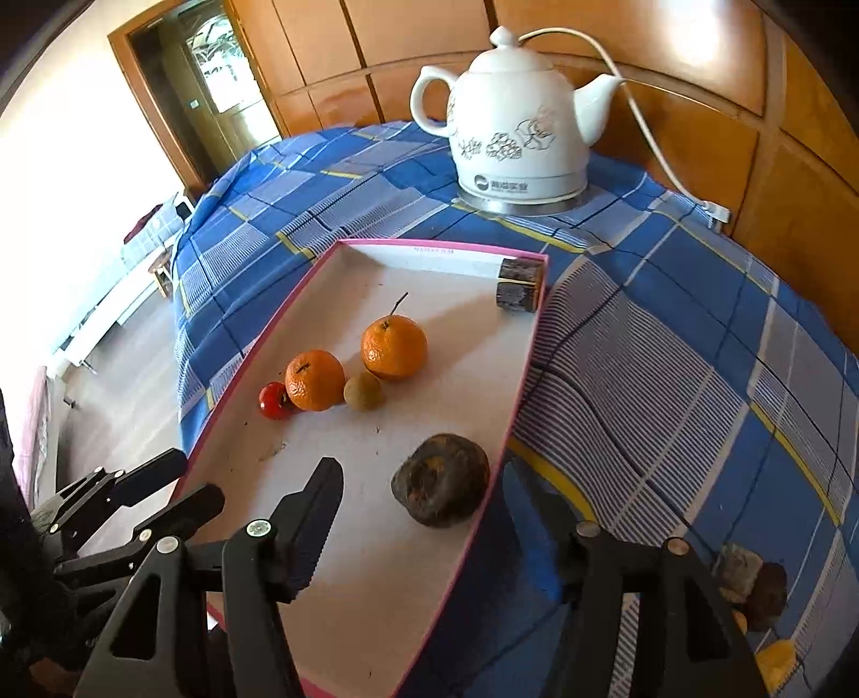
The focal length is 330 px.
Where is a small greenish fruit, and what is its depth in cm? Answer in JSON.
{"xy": [364, 391], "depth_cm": 19.1}
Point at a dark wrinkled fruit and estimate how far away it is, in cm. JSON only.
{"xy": [440, 478], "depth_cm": 14.4}
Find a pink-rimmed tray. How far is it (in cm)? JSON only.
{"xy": [257, 349], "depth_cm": 22.6}
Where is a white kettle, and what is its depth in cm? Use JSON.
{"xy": [518, 123], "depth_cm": 21.3}
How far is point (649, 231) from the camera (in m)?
0.244
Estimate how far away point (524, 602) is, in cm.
11.5
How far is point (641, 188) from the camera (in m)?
0.291
